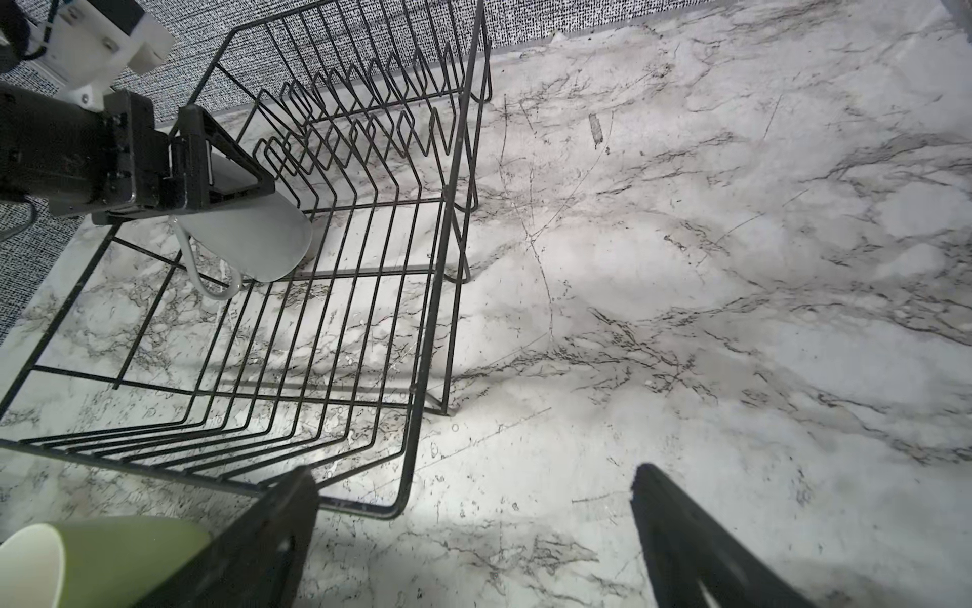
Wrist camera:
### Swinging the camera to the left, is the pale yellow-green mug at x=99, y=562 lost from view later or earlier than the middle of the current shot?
later

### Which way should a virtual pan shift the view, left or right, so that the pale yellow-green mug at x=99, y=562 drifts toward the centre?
left

